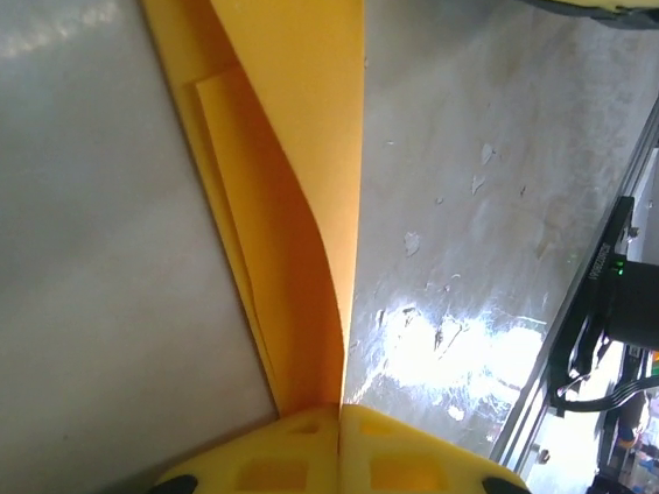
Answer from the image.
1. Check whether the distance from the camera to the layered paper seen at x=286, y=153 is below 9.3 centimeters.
Yep
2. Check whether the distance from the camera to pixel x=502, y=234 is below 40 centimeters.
Yep
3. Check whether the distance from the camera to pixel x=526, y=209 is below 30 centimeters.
Yep
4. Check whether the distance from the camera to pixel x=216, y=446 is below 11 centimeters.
Yep
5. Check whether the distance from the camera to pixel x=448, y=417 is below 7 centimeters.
Nope
